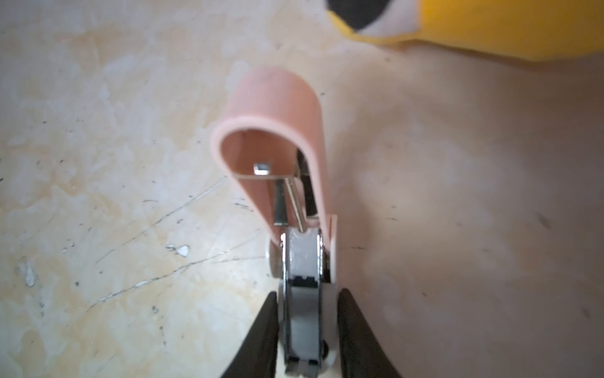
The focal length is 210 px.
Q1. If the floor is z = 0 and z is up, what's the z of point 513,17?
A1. It's 3.9 cm up.

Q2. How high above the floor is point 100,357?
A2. Its height is 0.0 cm.

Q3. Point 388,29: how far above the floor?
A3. Its height is 3.1 cm.

